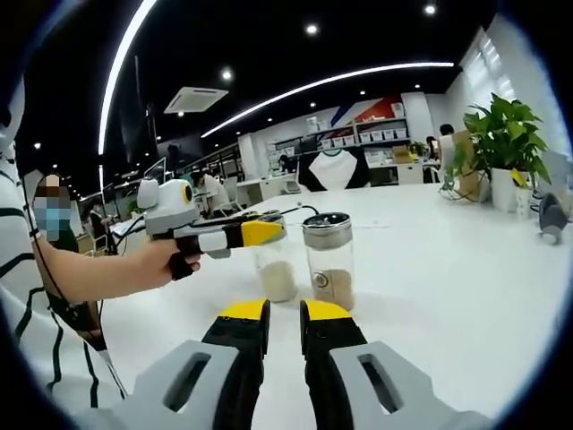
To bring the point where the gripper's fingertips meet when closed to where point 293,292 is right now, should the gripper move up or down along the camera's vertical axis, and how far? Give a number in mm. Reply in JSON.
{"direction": "down", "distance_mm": 58}

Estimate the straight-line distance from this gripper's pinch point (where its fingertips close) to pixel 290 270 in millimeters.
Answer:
127

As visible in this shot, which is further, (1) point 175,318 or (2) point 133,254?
(1) point 175,318

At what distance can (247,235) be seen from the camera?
0.207 meters

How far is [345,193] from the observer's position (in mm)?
964

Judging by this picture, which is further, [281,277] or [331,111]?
[331,111]

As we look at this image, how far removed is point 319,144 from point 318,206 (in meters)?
4.822

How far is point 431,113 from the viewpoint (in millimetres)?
3229

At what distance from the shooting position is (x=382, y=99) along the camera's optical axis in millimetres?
3941

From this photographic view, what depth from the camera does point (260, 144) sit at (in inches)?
225.66

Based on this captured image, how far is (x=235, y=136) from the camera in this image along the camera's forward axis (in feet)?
18.143

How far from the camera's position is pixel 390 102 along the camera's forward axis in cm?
382.2

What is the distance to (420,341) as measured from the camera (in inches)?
4.88

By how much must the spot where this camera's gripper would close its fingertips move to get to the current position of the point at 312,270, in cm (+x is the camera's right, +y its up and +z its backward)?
(2.1, -0.7, -7.6)

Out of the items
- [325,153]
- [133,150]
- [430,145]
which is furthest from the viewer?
[430,145]

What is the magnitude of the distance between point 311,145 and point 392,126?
239.9 centimetres

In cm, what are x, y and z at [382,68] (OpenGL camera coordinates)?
(180.6, 267.2, -232.2)

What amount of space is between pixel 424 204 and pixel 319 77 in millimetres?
4095

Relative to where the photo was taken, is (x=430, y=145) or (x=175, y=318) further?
(x=430, y=145)

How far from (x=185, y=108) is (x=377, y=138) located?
4.420 metres

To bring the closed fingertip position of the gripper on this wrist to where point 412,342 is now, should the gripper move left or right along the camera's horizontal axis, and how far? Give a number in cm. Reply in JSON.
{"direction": "right", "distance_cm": 12.2}

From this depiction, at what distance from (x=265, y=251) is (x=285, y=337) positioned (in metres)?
0.112

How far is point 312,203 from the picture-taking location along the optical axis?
2.821 ft

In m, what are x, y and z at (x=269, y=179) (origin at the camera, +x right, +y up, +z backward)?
(-0.294, 0.685, -3.665)

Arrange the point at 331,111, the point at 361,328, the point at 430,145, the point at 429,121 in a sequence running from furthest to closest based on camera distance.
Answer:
the point at 331,111 > the point at 429,121 > the point at 430,145 > the point at 361,328

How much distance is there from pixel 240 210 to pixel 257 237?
8.515 feet

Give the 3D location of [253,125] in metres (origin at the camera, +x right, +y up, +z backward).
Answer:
(-0.954, 2.802, -5.467)
